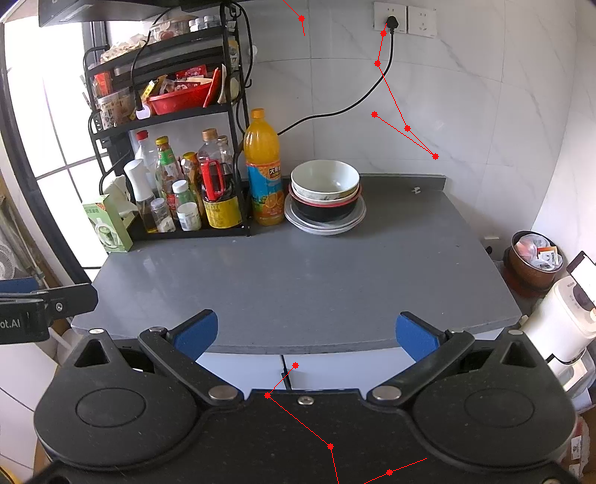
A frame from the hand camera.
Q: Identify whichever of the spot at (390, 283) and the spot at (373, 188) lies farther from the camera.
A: The spot at (373, 188).
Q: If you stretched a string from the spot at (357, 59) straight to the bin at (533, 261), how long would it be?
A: Approx. 34.4 in.
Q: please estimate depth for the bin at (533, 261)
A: Approx. 28.5 in.
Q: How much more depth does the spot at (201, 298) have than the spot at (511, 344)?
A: Approx. 18.8 in.
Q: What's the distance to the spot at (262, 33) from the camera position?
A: Approx. 21.9 in.
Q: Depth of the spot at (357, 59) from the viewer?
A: Approx. 23.8 in.
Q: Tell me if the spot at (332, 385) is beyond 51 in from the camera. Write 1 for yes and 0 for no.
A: 0
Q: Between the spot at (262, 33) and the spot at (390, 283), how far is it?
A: Approx. 27.5 in.
